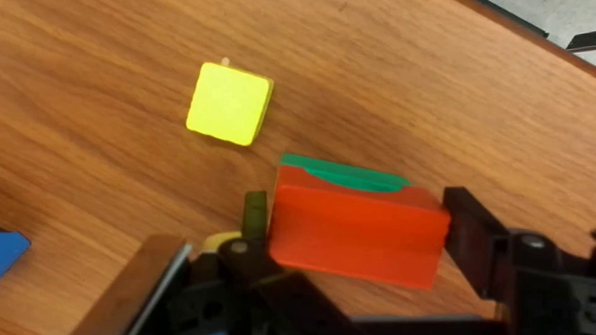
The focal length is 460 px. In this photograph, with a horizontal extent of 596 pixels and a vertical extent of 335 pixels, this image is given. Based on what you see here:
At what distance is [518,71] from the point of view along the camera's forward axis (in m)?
0.22

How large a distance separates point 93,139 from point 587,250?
249 millimetres

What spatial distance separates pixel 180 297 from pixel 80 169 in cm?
14.6

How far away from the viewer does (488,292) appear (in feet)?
0.44

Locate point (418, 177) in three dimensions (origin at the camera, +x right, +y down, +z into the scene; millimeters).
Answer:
(59, 5, 227)

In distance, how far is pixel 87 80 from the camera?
219mm

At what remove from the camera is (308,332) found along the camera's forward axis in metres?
0.08

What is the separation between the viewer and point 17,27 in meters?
0.21

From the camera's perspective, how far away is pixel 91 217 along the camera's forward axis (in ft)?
0.76

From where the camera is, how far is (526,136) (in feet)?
0.73

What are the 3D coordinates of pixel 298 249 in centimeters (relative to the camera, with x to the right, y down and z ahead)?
(0.0, 2.9, 16.0)

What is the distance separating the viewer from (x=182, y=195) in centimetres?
22.8

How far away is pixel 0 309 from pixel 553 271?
261mm

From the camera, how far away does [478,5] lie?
8.63 inches

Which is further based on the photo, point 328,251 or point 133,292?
point 328,251

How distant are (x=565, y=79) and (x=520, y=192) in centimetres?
5.7

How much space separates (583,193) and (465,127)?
0.07 m

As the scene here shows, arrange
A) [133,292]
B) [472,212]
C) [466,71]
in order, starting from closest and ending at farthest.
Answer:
[133,292] < [472,212] < [466,71]

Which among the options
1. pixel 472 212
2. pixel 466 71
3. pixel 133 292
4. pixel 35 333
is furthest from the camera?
pixel 35 333

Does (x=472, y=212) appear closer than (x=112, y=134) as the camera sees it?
Yes

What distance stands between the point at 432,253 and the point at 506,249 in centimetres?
3.7

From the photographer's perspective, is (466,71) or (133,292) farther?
(466,71)

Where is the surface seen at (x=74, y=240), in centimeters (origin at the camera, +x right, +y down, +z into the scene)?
(-11.5, 3.8, 23.3)
